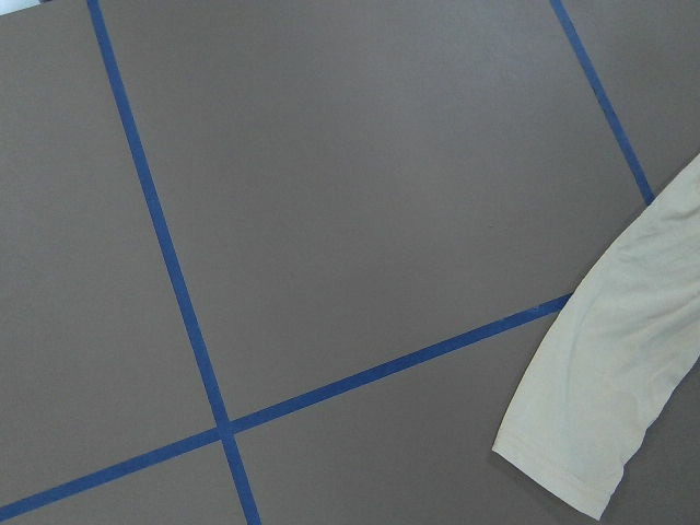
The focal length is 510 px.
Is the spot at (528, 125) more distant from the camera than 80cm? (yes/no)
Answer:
no
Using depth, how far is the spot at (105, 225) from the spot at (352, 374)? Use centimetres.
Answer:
23cm
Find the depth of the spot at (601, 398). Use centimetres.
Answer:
40cm
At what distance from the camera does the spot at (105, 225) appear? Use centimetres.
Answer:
41cm
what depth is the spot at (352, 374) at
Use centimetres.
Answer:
40cm
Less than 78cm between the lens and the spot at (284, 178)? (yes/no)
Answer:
yes
